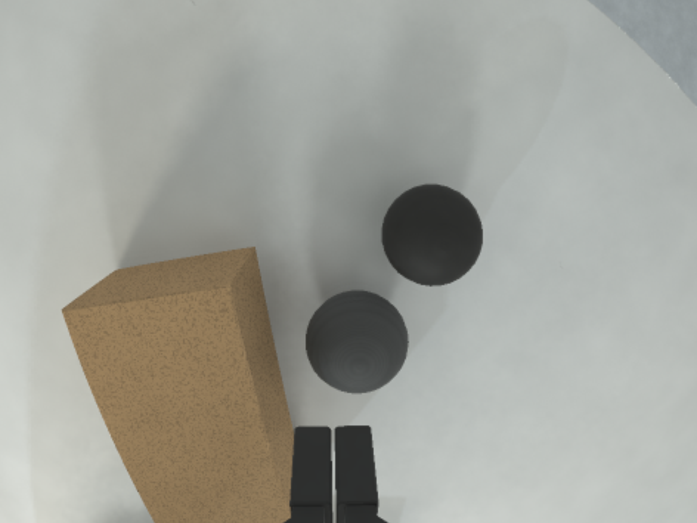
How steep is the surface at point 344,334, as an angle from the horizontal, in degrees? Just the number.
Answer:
37
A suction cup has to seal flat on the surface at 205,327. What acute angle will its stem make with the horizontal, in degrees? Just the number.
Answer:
90
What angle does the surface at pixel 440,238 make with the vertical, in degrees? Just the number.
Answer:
80
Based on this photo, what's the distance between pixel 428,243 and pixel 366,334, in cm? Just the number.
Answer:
4
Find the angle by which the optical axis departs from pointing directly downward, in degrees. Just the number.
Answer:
16
